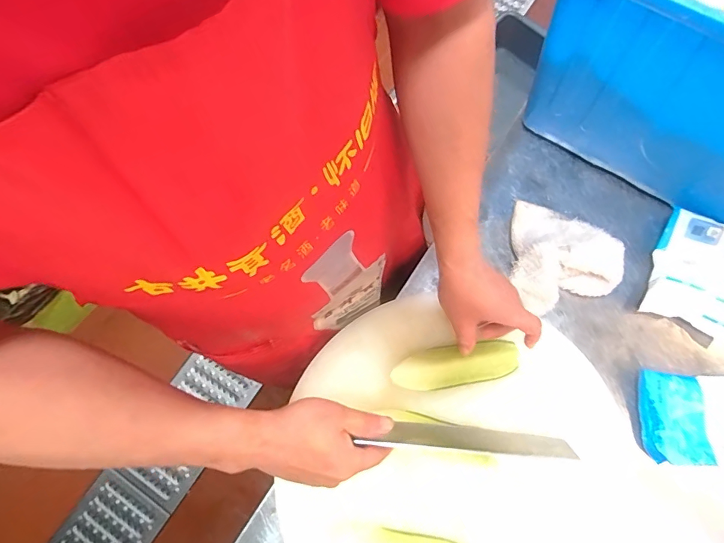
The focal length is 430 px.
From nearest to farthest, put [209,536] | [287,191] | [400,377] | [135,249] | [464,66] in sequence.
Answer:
[135,249] < [287,191] < [464,66] < [400,377] < [209,536]

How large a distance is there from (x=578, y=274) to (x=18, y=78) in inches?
22.59

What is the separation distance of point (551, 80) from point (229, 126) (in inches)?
18.79

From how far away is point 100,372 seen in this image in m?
0.343

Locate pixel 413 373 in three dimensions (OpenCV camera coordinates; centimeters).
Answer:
(6.4, 12.4, 51.7)

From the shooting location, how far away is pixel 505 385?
0.577 meters

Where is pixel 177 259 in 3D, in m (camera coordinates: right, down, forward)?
(-0.111, -0.007, 0.272)

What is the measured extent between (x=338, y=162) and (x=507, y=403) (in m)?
0.433

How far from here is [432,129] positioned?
37.7 centimetres

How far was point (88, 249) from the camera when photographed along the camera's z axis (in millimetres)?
241

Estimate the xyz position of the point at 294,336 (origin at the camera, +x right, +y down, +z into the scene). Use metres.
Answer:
(-0.076, 0.075, 0.504)

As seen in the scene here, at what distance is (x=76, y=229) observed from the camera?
0.226m

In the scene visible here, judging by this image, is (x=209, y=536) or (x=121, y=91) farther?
(x=209, y=536)

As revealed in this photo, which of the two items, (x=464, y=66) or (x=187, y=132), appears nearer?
(x=187, y=132)

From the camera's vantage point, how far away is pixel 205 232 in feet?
0.861

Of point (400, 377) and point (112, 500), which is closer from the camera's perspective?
point (400, 377)

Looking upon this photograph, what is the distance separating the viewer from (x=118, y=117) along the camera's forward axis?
192 mm

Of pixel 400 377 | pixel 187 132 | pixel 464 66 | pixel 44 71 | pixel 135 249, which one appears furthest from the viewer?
pixel 400 377

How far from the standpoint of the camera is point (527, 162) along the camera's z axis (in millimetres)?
647

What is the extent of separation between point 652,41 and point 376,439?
47.9cm

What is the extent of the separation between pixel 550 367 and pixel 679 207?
0.956ft

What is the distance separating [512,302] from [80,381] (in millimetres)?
394

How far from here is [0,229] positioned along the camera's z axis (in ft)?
0.685
